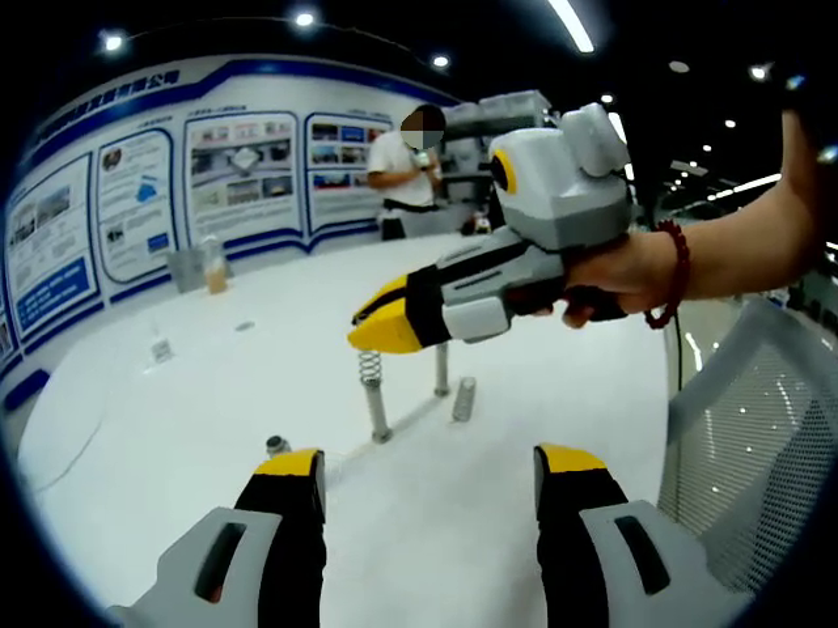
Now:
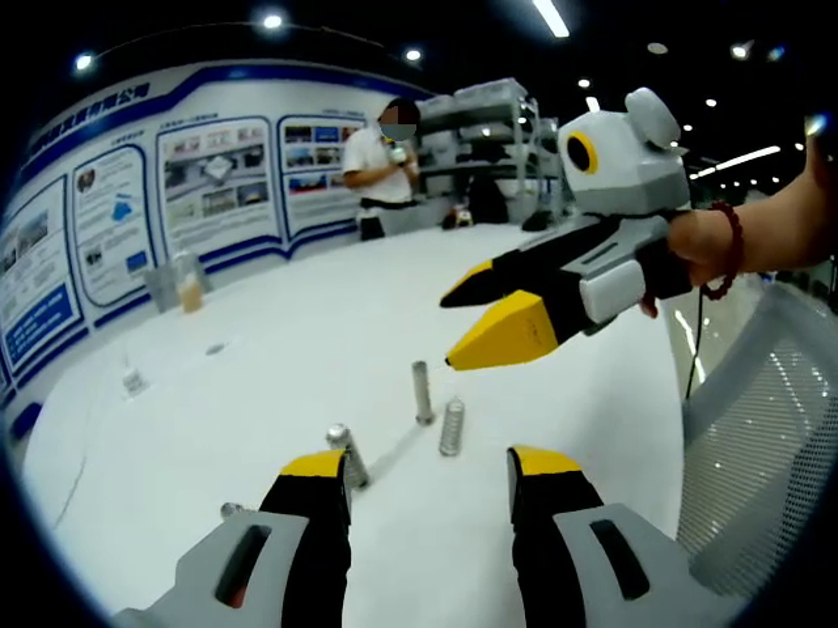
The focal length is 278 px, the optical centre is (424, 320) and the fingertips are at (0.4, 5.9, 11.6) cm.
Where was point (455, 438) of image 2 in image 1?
[466, 409]
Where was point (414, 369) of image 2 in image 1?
[437, 348]
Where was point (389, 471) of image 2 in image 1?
[407, 433]
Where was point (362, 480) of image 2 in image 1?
[384, 432]
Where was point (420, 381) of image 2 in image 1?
[441, 358]
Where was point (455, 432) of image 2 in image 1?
[466, 404]
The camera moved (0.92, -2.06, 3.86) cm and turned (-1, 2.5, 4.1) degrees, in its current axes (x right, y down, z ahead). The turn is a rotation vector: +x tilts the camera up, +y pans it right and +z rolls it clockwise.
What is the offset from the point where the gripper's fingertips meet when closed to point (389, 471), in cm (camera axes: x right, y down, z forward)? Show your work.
Match in image 1: (407, 433)
Lens distortion: too large to triangulate
Depth ≈ 18.2 cm
Right of the camera ≈ -2.6 cm
Down from the camera ≈ 11.1 cm
From the fingertips = (right, down, depth) - fingertips = (-2.6, 11.1, 18.2) - (0.4, 5.9, 11.6) = (-3.0, 5.2, 6.6) cm
Would closing now pinch that exact spot? no
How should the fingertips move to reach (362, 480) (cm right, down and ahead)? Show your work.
Match in image 1: (384, 432)
Lens distortion: too large to triangulate
Depth ≈ 16.7 cm
Right of the camera ≈ -4.4 cm
Down from the camera ≈ 11.2 cm
From the fingertips = (right, down, depth) - fingertips = (-4.4, 11.2, 16.7) - (0.4, 5.9, 11.6) = (-4.8, 5.3, 5.1) cm
Would closing now pinch that exact spot? no
